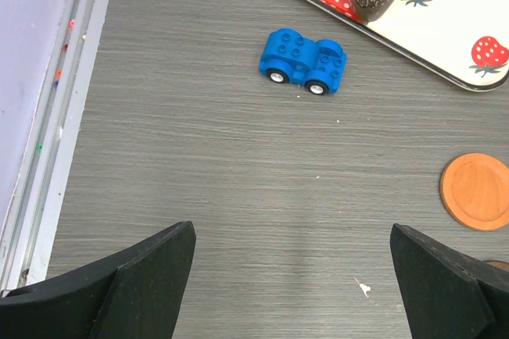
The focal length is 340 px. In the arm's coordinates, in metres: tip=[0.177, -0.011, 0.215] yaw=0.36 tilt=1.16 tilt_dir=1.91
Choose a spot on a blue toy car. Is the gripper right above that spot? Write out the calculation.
Blue toy car: pixel (303, 62)
Spot straight below the gripper: (283, 264)
Offset right in the image: about 0.020 m
Offset up in the image: about 0.215 m
Image right, in the arm's axes = (cos(yaw), sin(yaw)) = (cos(0.36), sin(0.36)) = (0.936, 0.352)
Image up, in the arm's axes = (-sin(yaw), cos(yaw)) = (-0.352, 0.936)
Move = offset right * image right + offset up * image up = 0.020 * (0.936, 0.352) + 0.215 * (-0.352, 0.936) = (-0.057, 0.208) m
Goal = tip + move = (0.177, -0.011) + (-0.057, 0.208) = (0.120, 0.197) m
Distance to move = sqrt((-0.057)^2 + 0.208^2) = 0.216 m
Lined up (within 0.02 m)? 0.216 >= 0.02, so no
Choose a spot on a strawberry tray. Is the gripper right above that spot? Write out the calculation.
Strawberry tray: pixel (460, 37)
Spot straight below the gripper: (283, 264)
Offset right in the image: about 0.226 m
Offset up in the image: about 0.287 m
Image right, in the arm's axes = (cos(yaw), sin(yaw)) = (cos(0.36), sin(0.36)) = (0.936, 0.352)
Image up, in the arm's axes = (-sin(yaw), cos(yaw)) = (-0.352, 0.936)
Move = offset right * image right + offset up * image up = 0.226 * (0.936, 0.352) + 0.287 * (-0.352, 0.936) = (0.111, 0.348) m
Goal = tip + move = (0.177, -0.011) + (0.111, 0.348) = (0.288, 0.337) m
Distance to move = sqrt(0.111^2 + 0.348^2) = 0.365 m
Lined up (within 0.02 m)? 0.365 >= 0.02, so no
